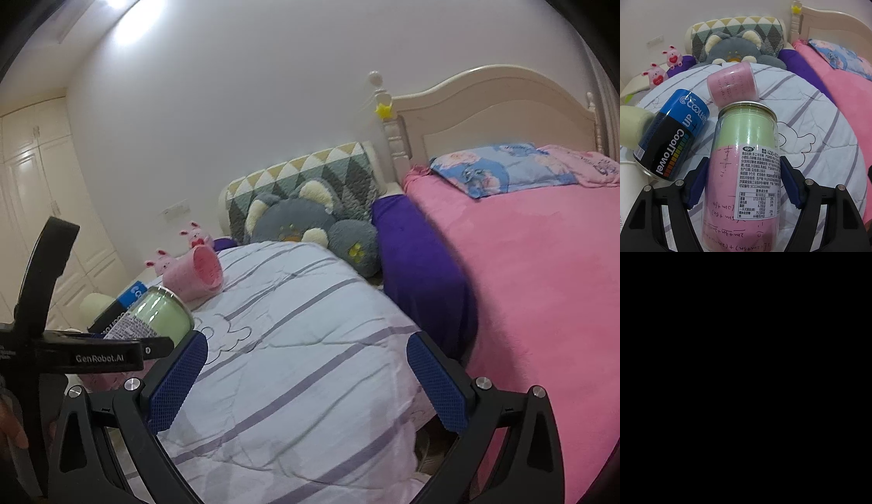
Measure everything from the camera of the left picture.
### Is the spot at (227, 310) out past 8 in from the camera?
yes

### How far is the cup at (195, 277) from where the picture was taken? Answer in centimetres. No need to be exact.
27 cm

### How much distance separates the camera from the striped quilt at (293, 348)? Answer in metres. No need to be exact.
0.17 m

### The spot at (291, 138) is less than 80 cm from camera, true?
no

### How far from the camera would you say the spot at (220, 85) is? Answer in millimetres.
888 mm

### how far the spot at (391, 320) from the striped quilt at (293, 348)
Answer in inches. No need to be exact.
3 in

